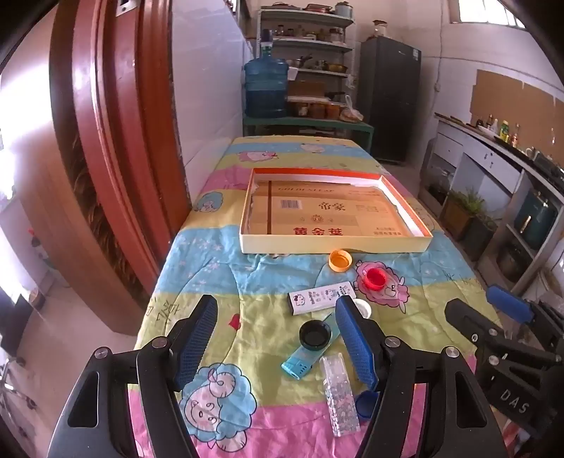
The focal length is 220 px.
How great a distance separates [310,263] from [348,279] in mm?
54

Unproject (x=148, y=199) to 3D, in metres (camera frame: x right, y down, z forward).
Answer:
(-0.199, -0.064, 0.289)

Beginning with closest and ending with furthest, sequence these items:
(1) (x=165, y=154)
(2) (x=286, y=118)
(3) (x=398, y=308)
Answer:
(3) (x=398, y=308), (1) (x=165, y=154), (2) (x=286, y=118)

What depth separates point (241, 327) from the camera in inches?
8.39

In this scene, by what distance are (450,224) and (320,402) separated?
1.563 meters

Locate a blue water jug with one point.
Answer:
[266, 88]

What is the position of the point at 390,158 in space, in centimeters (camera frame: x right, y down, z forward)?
(129.6, -95.9, 214.3)

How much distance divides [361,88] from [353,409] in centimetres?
259.4

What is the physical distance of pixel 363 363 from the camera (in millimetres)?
71

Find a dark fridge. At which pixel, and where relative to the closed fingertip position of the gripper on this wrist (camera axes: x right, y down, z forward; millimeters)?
[390,99], offset (1170, -1518, 1555)

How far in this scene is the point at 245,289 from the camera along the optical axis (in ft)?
0.820

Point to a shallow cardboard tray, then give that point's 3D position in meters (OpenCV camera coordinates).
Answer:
(335, 244), at (0.077, 0.004, 0.286)

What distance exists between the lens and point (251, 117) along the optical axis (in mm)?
1149

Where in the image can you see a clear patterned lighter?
[340,395]

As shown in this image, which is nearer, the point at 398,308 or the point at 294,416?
the point at 294,416

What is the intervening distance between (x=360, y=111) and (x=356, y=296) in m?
2.434

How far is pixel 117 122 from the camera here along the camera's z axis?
0.202 meters

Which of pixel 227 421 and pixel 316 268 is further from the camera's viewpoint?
pixel 316 268

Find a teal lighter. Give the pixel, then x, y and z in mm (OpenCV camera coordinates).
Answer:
[307, 356], at (28, 108, 183)

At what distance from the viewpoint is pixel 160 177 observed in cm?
27.9

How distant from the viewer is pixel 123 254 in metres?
0.393

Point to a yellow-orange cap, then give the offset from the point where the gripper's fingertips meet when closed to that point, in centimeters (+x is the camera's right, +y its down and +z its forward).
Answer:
(340, 261), offset (8.4, -0.8, 15.2)

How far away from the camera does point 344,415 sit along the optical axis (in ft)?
0.424
